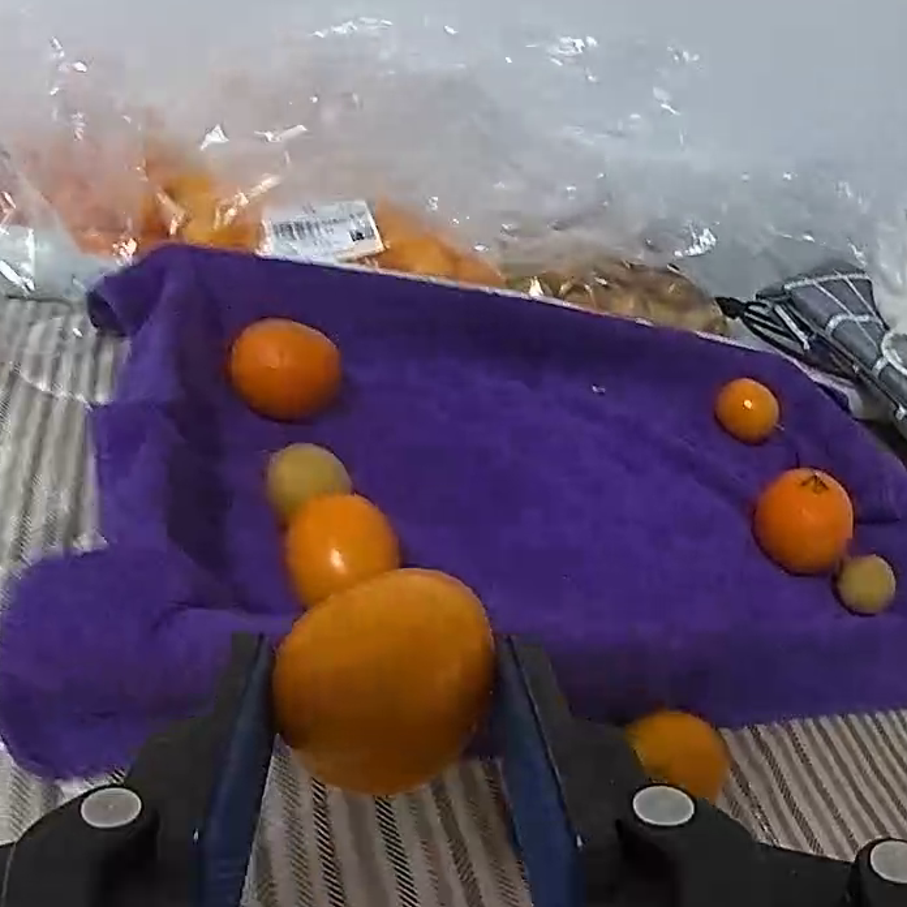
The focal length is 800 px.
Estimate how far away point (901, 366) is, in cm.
42.0
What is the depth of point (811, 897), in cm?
6.4
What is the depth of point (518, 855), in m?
0.176
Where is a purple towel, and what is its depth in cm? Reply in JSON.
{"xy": [544, 455], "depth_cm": 31.8}
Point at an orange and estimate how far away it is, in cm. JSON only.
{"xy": [378, 673], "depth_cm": 10.6}
